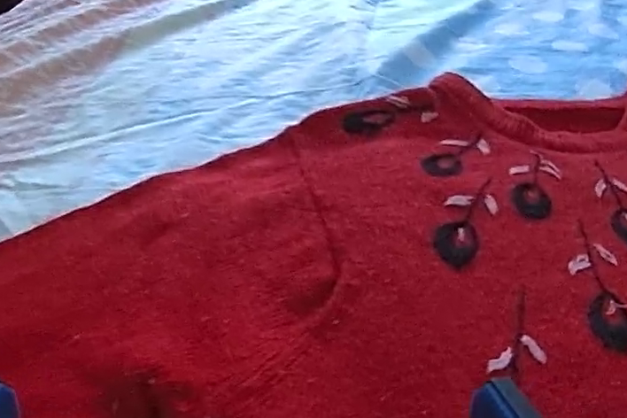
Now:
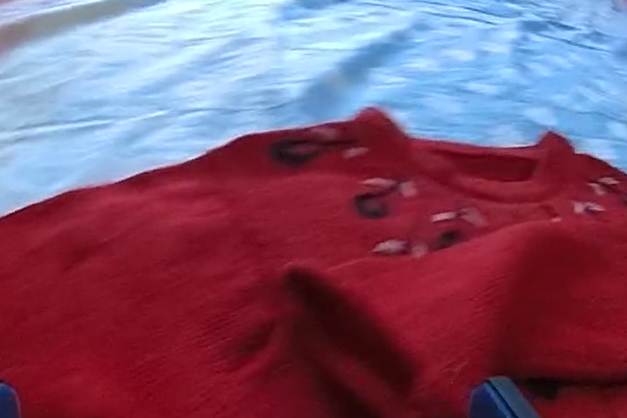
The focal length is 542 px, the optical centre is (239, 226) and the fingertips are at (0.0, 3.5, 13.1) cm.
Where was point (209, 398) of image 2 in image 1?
[258, 350]
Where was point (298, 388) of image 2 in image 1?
[348, 340]
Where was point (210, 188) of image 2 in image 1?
[284, 162]
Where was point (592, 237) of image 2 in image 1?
out of view
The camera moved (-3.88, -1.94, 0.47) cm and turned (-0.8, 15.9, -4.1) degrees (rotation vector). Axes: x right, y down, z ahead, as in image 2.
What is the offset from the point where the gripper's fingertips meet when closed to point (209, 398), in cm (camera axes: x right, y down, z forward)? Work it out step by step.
In image 1: (258, 350)
Lens distortion: small
Corrected for the turn = (258, 350) rotated by (0.8, -15.9, 4.1) degrees = (96, 341)
Disparity in x = 96 - 209 = -113 px
Pixels from centre = 96 - 239 = -143 px
Depth = (focal length × move right - pixels from centre × move ahead) / disparity = (542 × (-3.88) - (-143) × 0.47) / (-113) = (-2102.96 - (-67.21)) / (-113) = -2035.75 / (-113) = 18.0 cm
Right of the camera ≈ -1.0 cm
Down from the camera ≈ 5.9 cm
Offset = (right, down, depth) - fingertips = (-1.0, 5.9, 18.0) - (0.0, 3.5, 13.1) = (-1.0, 2.4, 4.9) cm
If I closed now, would that point be between the fingertips? no
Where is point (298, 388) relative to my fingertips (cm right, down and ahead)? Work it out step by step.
In image 1: (348, 340)
Lens distortion: small
Corrected for the turn = (348, 340) rotated by (0.8, -15.9, 4.1) degrees = (188, 332)
Disparity in x = 188 - 298 = -110 px
Pixels from centre = 188 - 239 = -51 px
Depth = (focal length × move right - pixels from centre × move ahead) / disparity = (542 × (-3.88) - (-51) × 0.47) / (-110) = (-2102.96 - (-23.97)) / (-110) = -2078.99 / (-110) = 18.9 cm
Right of the camera ≈ 2.1 cm
Down from the camera ≈ 5.9 cm
Offset = (right, down, depth) - fingertips = (2.1, 5.9, 18.9) - (0.0, 3.5, 13.1) = (2.1, 2.4, 5.8) cm
If I closed now, would that point be between the fingertips? no
